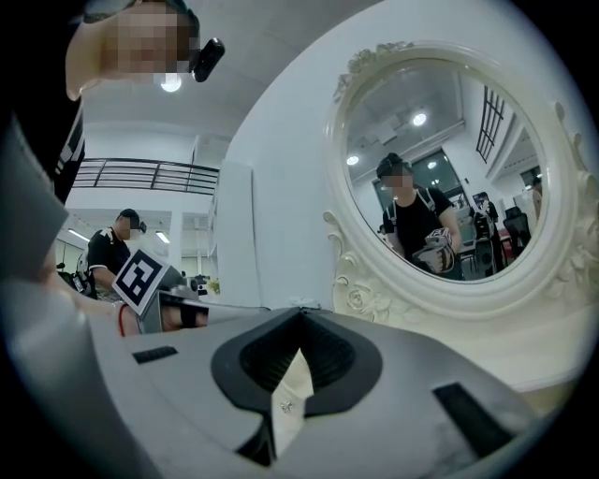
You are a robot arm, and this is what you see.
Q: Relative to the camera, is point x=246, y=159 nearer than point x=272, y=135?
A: No
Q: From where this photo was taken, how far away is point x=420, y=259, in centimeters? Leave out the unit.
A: 22.1
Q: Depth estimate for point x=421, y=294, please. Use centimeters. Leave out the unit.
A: 18.9
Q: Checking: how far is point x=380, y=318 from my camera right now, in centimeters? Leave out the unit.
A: 25.5
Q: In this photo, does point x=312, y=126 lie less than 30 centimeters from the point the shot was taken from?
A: No
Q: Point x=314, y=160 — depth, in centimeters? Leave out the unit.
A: 50.2
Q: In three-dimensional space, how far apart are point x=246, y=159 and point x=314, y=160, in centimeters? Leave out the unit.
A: 106.5
